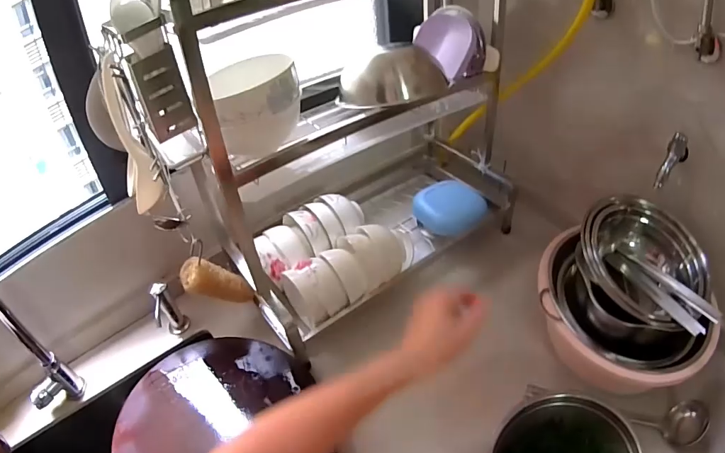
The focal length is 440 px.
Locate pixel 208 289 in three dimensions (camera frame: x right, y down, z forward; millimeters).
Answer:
(-257, 100, 688)

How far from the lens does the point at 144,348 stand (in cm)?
74.8

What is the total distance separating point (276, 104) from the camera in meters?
0.541

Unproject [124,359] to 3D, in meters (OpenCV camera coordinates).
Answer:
(-0.464, 0.246, 0.726)

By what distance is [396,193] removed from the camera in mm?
1006

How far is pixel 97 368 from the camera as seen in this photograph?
71.2cm

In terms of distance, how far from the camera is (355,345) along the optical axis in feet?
2.426

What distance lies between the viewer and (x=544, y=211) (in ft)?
2.777

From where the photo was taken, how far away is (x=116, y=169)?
647 mm

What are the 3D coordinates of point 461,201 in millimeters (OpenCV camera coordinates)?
(196, -51, 851)

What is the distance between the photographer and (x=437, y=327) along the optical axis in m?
0.435

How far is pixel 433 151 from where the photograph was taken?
1.028 meters
